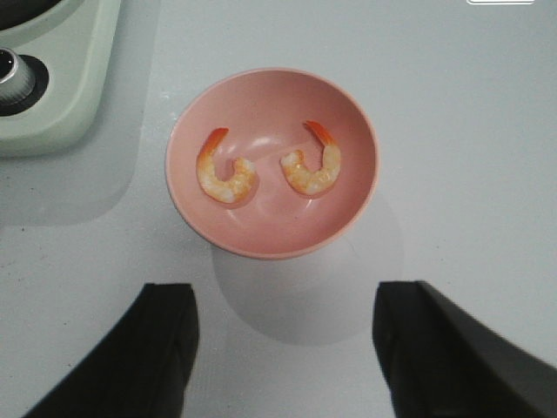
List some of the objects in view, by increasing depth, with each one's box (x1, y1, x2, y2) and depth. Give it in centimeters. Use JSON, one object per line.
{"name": "light green stove", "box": [0, 0, 121, 157], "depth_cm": 30.8}
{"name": "orange shrimp", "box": [197, 128, 256, 204], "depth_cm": 31.1}
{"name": "orange shrimp", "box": [280, 120, 341, 196], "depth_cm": 31.8}
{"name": "pink bowl", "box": [165, 68, 379, 260], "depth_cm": 31.8}

